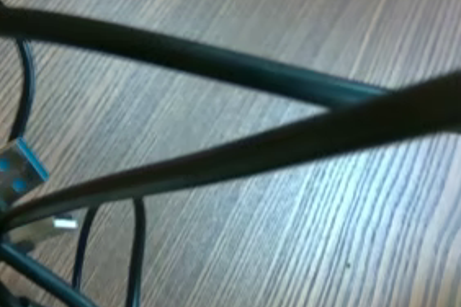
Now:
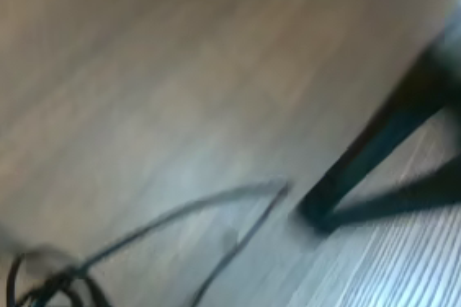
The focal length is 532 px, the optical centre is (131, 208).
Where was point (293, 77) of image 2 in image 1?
out of view
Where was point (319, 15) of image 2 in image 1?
out of view
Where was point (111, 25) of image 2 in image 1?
out of view
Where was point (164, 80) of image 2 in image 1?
out of view
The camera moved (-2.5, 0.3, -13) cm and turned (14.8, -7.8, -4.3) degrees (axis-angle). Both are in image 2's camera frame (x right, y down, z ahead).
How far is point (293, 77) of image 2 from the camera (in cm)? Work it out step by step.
Match in image 1: out of view, so can't triangulate
Estimated depth: about 48.8 cm
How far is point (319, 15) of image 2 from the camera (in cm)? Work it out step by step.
Match in image 1: out of view, so can't triangulate
Estimated depth: about 53.5 cm
